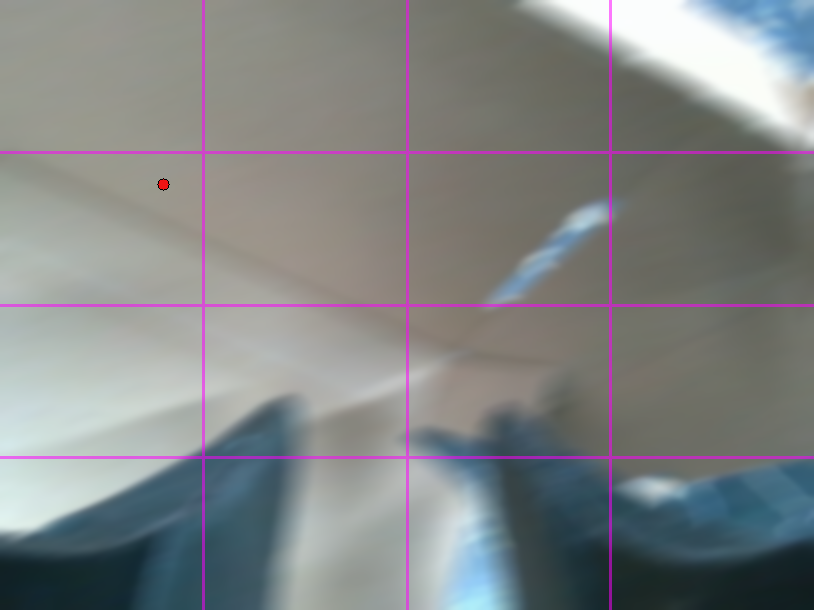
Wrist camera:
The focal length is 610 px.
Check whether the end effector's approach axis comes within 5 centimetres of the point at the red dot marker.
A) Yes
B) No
B
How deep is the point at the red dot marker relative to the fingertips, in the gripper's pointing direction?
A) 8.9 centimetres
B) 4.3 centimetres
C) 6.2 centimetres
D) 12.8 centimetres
C
